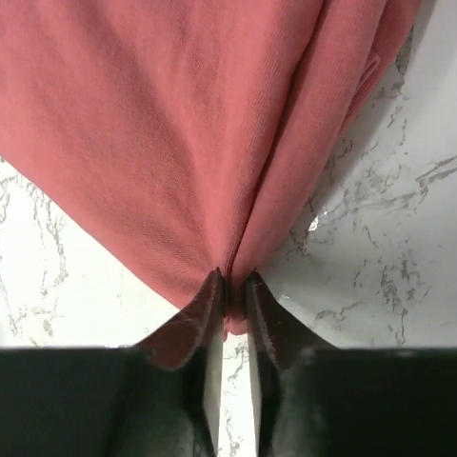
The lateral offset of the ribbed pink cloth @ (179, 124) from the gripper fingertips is 22 millimetres left.
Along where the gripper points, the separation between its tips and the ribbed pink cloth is 47 millimetres.
